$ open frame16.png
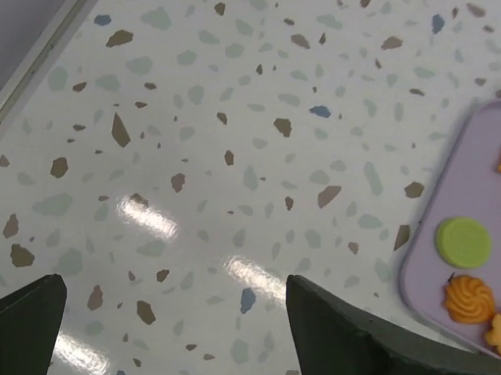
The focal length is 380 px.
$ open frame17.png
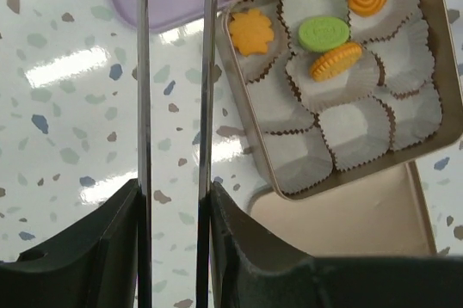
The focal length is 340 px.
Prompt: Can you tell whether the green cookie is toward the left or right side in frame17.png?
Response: right

